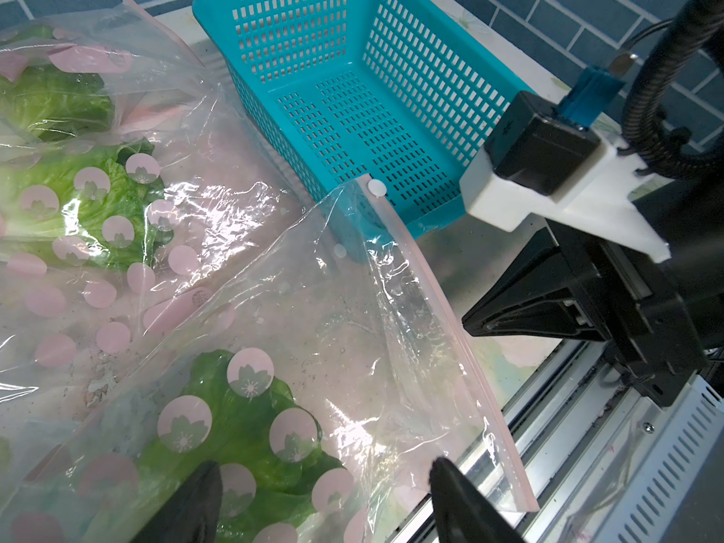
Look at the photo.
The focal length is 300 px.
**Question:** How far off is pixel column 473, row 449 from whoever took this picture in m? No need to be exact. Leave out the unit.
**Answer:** 0.29

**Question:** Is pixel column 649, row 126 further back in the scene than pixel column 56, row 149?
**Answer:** No.

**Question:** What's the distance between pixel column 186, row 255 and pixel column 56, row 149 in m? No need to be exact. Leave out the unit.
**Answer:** 0.13

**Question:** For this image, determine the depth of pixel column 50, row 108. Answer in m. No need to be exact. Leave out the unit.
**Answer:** 0.25

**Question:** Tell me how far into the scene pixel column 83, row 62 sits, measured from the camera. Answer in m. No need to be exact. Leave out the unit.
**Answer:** 0.26

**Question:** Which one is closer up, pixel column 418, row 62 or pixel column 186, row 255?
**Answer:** pixel column 186, row 255

